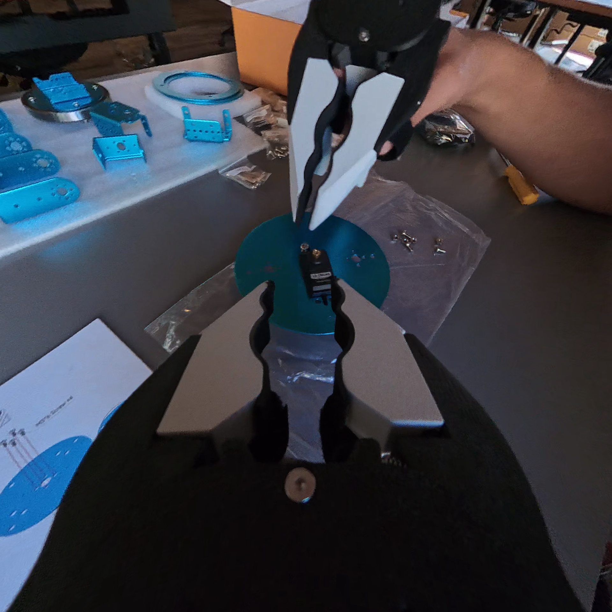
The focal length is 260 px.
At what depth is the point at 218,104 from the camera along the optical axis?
1.143 ft

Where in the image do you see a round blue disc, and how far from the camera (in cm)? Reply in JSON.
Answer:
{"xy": [265, 251], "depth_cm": 20.3}

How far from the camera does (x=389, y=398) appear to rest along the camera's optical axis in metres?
0.071

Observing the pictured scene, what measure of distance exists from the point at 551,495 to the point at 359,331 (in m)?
0.183

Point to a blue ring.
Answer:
(198, 87)

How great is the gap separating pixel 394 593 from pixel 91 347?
222mm

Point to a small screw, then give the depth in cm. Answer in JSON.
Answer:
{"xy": [304, 246], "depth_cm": 20.6}

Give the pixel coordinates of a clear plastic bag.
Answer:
(430, 285)

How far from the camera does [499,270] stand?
257mm

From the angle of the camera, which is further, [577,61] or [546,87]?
[577,61]

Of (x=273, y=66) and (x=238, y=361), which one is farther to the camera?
(x=273, y=66)

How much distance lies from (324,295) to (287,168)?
0.213 metres

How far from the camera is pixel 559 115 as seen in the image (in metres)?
0.226

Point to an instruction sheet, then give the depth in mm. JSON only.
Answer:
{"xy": [66, 390], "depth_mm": 168}

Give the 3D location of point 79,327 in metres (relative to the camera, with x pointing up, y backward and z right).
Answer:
(-0.016, -0.192, -0.169)

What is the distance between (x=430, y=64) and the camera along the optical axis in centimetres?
14.8

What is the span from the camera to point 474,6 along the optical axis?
11.737ft

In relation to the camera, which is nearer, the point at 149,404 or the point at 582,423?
the point at 149,404

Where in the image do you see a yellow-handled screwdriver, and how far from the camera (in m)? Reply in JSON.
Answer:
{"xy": [520, 185], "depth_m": 0.318}

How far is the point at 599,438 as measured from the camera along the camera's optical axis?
18.0cm

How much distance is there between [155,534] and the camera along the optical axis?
4.3cm

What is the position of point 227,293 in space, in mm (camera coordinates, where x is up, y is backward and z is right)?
(11, -217, -67)

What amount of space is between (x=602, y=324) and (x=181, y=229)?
0.402m
